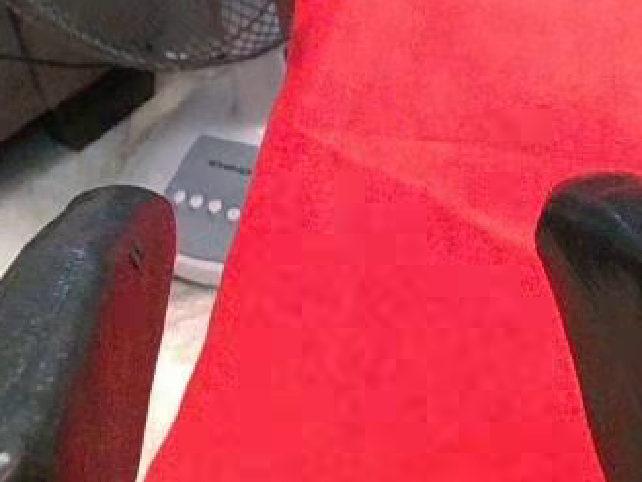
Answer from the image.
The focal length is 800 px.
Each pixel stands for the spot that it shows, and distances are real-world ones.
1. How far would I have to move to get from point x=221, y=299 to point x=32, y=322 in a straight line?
approximately 20.5 centimetres
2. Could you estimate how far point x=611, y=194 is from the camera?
approximately 9.3 centimetres
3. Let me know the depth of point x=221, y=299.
approximately 27.2 centimetres
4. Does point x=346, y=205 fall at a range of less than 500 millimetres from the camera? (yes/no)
yes
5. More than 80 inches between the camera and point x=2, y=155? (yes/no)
no
